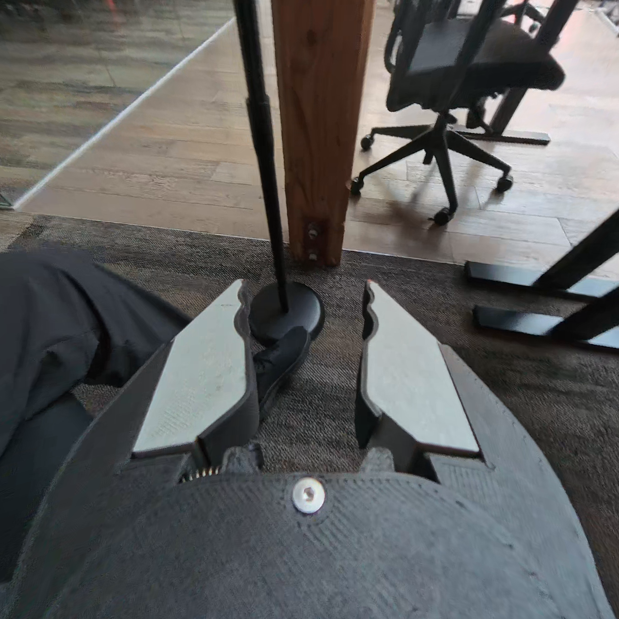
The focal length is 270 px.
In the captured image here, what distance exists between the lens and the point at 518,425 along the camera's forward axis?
6.7 centimetres

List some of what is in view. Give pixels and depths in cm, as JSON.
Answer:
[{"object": "black shoe", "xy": [284, 355], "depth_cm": 73.6}, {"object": "wooden post", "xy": [316, 124], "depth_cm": 61.4}, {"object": "office chair", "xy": [456, 89], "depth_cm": 78.4}, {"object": "carpet", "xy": [509, 387], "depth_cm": 76.6}]

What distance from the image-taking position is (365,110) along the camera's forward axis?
1.66 metres

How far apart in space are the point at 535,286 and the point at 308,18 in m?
0.97

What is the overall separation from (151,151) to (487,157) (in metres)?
1.59

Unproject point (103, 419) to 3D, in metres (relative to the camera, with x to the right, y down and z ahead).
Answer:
(-0.050, 0.027, 0.066)

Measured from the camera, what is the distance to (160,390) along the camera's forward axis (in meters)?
0.07

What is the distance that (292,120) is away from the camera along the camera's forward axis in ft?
2.01

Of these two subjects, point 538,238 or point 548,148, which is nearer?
point 538,238

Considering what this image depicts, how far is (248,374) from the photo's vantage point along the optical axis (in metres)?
0.08

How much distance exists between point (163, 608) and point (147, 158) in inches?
68.28

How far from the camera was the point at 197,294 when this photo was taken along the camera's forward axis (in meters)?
0.92

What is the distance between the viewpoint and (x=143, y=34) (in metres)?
2.47

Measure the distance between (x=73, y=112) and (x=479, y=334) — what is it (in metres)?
2.41

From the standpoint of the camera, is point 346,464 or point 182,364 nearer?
point 182,364

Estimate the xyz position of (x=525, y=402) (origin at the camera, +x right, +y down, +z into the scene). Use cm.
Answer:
(58.2, 25.1, 74.5)

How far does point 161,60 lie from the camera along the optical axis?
6.939 ft

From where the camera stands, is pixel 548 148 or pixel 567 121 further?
pixel 567 121
